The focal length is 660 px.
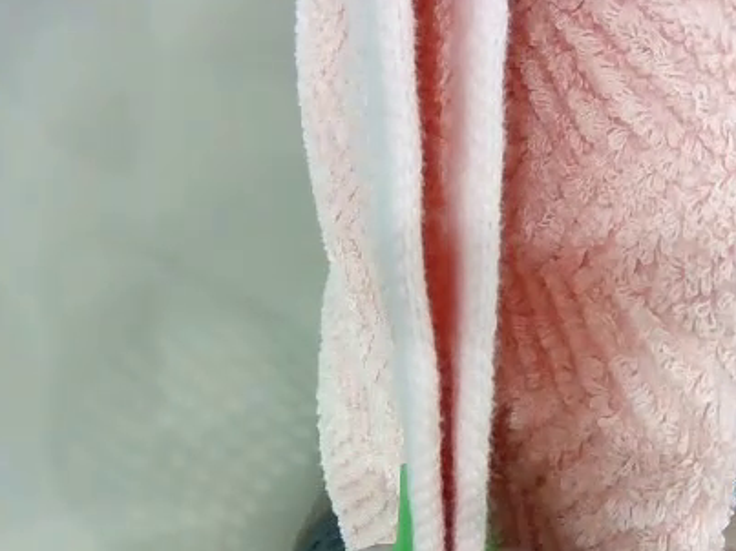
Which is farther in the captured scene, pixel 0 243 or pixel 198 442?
pixel 198 442

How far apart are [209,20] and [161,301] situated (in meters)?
0.212

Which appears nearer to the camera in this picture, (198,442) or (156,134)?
(156,134)

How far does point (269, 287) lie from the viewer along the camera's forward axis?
49.9 cm

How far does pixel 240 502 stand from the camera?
1.715 ft

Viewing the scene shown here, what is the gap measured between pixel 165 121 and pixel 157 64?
0.043m

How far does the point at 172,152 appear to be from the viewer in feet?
1.532

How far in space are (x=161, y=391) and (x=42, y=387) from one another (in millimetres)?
98

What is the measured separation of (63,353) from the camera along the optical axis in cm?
47.3

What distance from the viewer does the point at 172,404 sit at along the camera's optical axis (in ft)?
1.632

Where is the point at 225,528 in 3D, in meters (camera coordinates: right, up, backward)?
(-0.124, -0.212, -0.524)

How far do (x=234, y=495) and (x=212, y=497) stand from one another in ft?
0.061

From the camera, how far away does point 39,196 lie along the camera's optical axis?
0.450m

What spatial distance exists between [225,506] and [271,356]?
0.137 metres

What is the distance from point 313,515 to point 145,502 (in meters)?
0.144

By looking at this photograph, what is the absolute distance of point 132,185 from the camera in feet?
1.526

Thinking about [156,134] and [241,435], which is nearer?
[156,134]

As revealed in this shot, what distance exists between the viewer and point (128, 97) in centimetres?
45.3

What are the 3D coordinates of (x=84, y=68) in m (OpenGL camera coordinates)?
(-0.210, 0.155, -0.442)

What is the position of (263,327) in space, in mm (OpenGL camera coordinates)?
(-80, -39, -504)

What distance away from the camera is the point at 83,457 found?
1.604ft
